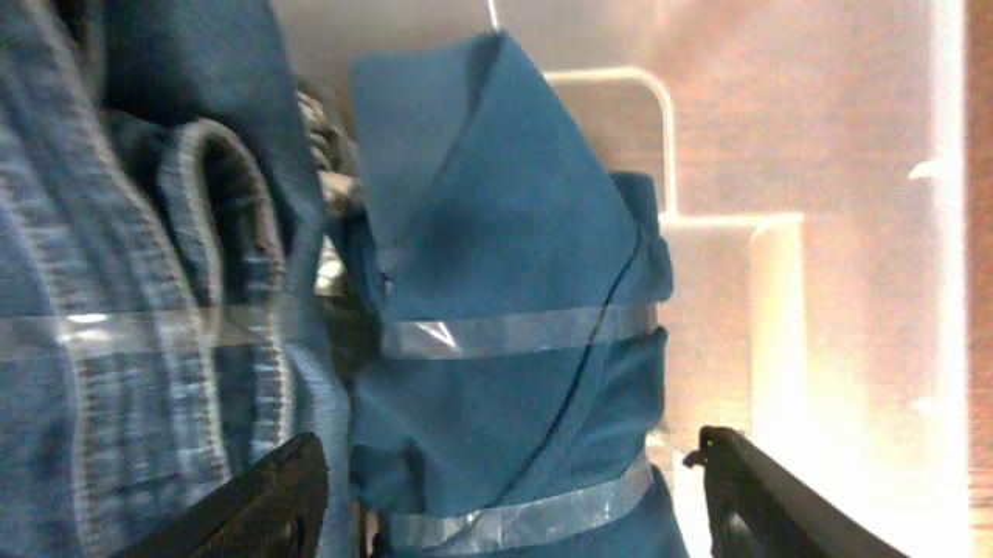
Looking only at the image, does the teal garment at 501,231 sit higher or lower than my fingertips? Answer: higher
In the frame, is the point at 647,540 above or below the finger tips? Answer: below
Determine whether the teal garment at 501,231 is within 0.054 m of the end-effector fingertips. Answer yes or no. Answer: no
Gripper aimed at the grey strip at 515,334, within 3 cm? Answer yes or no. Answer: yes
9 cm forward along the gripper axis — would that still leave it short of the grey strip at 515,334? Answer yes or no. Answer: no
